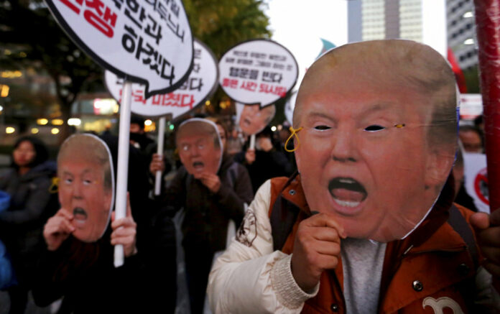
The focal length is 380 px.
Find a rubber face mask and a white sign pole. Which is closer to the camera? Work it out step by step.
Rubber face mask: at (376, 135), depth ~ 57.3 cm
White sign pole: at (123, 164), depth ~ 87.7 cm
Compare the depths: 57.3 < 87.7
Answer: rubber face mask
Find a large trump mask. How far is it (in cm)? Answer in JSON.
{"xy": [86, 185], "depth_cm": 94.8}
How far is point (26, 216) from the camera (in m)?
1.394
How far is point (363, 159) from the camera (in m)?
0.574
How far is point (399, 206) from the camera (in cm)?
57.7
